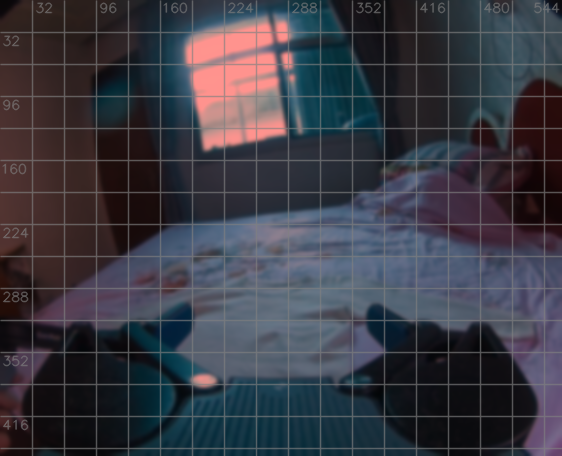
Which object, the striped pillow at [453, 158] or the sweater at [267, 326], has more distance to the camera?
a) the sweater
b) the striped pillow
b) the striped pillow
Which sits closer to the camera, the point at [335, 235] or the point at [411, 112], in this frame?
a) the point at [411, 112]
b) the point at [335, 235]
b) the point at [335, 235]
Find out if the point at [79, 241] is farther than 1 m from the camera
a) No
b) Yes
b) Yes
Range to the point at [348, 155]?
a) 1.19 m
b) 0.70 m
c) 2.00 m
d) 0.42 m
c) 2.00 m
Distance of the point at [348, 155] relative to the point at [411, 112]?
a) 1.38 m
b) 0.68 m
b) 0.68 m
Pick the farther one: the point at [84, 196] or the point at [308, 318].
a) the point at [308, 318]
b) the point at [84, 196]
b) the point at [84, 196]
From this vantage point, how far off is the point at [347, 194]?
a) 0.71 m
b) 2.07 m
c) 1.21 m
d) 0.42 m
b) 2.07 m
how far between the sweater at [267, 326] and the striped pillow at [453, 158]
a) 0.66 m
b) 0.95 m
b) 0.95 m
